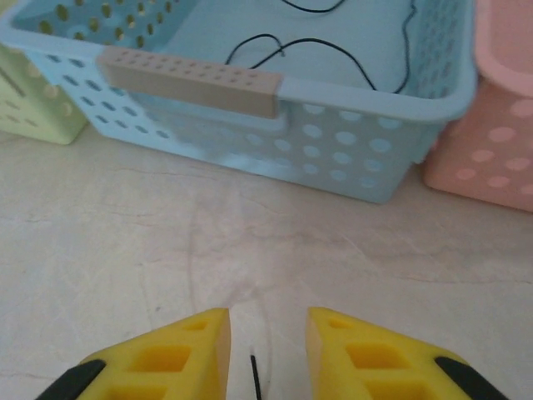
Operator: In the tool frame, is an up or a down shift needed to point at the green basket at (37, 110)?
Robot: up
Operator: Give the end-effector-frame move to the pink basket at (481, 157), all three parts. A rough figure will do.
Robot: right: 96 mm, up: 26 mm, forward: 71 mm
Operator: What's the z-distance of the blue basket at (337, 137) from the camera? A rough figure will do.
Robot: 137 mm
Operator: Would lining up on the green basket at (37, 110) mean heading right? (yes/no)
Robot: no
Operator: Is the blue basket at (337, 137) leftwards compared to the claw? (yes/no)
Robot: no
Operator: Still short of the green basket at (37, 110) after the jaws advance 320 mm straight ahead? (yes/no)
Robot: no
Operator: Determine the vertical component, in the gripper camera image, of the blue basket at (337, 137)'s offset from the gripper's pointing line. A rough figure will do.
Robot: up: 36 mm
